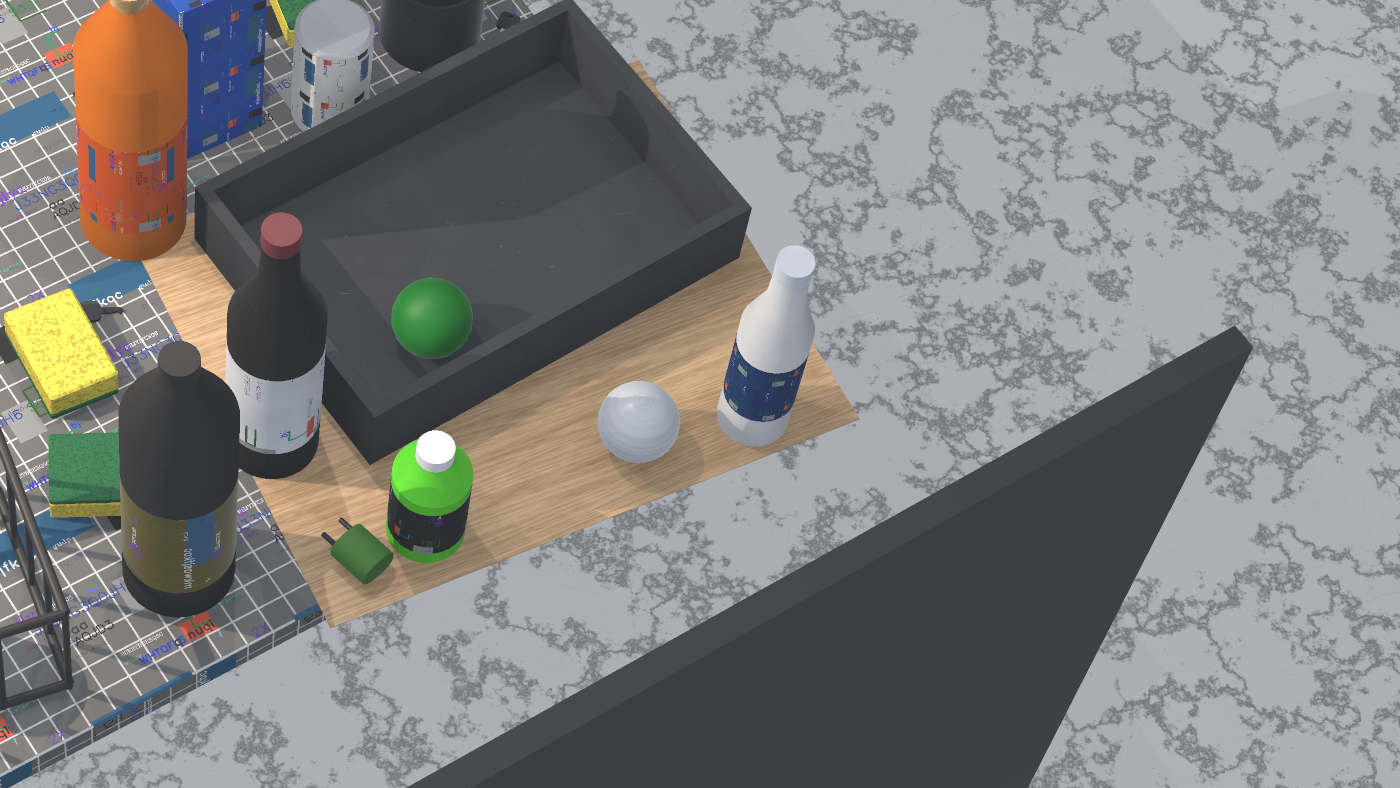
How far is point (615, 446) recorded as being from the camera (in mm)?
2701

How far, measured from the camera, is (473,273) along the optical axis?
281.1cm

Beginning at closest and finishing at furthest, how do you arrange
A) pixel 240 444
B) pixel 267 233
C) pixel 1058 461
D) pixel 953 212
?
pixel 1058 461 < pixel 267 233 < pixel 240 444 < pixel 953 212

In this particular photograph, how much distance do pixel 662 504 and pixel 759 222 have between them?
0.388m

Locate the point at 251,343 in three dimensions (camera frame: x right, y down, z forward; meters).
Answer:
(-0.338, -0.038, 2.526)

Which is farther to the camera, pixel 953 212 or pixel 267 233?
pixel 953 212

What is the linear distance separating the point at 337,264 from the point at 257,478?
0.216 metres

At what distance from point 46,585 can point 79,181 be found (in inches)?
15.20

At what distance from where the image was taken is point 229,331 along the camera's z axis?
2543 millimetres

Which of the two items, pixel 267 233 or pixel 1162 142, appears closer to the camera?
pixel 267 233

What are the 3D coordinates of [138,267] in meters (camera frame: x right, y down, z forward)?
(-0.466, -0.105, 2.775)

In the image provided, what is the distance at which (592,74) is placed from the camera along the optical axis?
2898mm

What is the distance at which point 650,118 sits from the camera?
9.340 ft

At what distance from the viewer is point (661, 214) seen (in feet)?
9.411

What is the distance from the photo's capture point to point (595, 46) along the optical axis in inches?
112.89

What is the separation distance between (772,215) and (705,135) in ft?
0.421

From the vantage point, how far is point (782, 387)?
268.7cm
